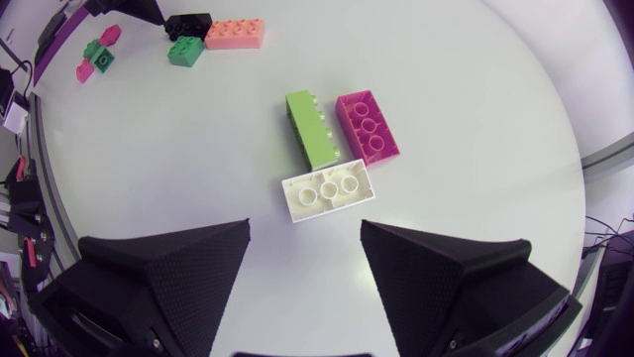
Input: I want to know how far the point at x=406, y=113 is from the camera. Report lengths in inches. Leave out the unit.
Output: 8.1
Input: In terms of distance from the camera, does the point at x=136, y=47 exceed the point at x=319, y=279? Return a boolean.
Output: True
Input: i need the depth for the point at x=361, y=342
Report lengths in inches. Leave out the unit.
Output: 5.8
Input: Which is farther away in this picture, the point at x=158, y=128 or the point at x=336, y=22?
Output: point at x=336, y=22
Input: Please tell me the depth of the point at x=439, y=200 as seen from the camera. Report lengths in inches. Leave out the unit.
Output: 7.3
